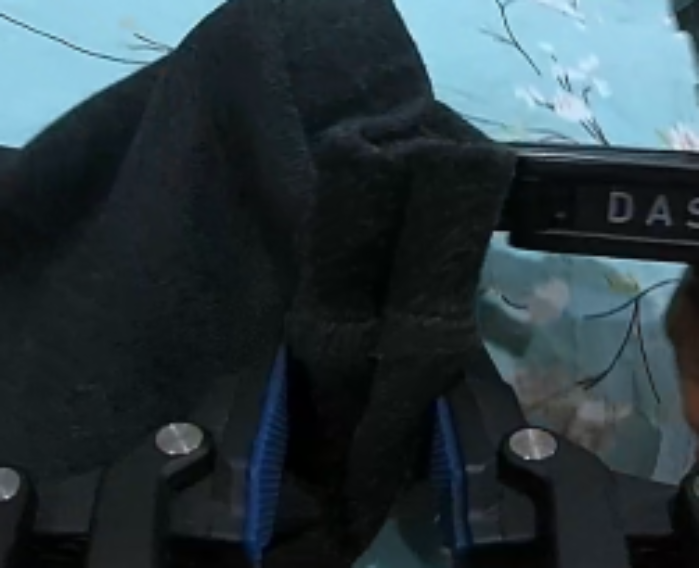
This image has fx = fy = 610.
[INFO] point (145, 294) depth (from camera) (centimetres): 15.5
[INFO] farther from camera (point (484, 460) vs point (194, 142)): point (194, 142)
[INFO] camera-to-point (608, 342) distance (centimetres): 25.0
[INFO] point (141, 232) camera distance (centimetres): 15.8
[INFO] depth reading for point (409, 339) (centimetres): 9.8
